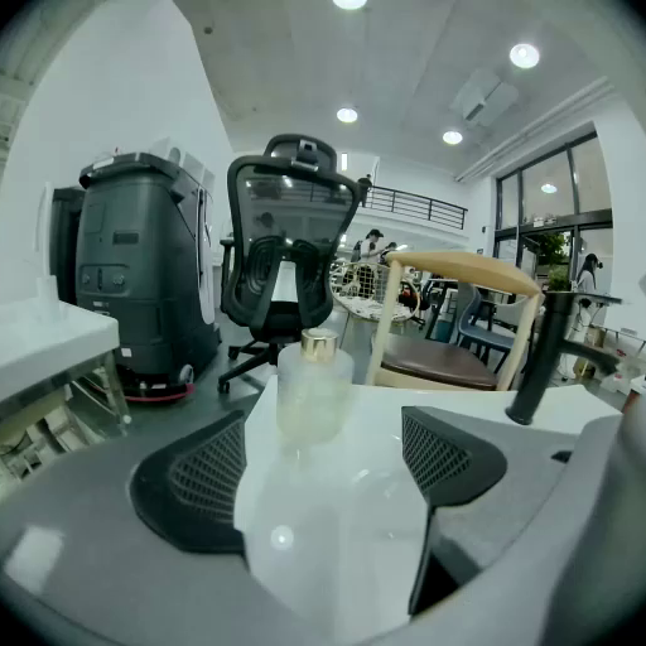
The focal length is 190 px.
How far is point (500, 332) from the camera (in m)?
1.162
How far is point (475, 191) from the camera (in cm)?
448.2
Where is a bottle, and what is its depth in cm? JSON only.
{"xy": [316, 374], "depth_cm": 14.6}
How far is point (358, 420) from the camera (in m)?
0.182
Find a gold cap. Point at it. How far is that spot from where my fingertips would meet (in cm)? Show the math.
Where the fingertips would meet: pixel (343, 406), depth: about 11.0 cm
Gold cap: pixel (319, 342), depth: about 14.7 cm
Ahead = object depth - fingertip depth = 14.7 - 11.0 = 3.7 cm
Right of the fingertips: about -1.6 cm
Down from the fingertips: about -3.5 cm
Distance = sqrt(ahead^2 + right^2 + down^2) = sqrt(3.7^2 + (-1.6)^2 + (-3.5)^2) = 5.3 cm
